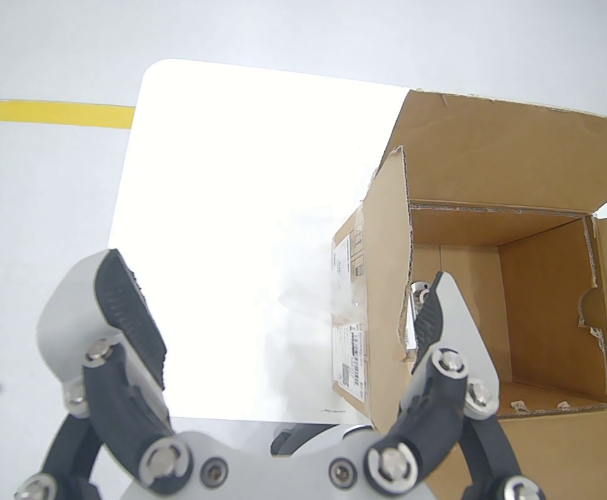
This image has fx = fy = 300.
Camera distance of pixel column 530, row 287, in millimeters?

472 mm

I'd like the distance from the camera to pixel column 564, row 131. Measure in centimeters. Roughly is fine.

29 cm

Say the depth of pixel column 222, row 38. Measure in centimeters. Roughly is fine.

130 cm

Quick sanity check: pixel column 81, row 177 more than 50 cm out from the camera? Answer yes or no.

yes

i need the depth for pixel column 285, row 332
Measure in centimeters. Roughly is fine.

46 cm

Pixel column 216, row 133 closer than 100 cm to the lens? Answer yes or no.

yes

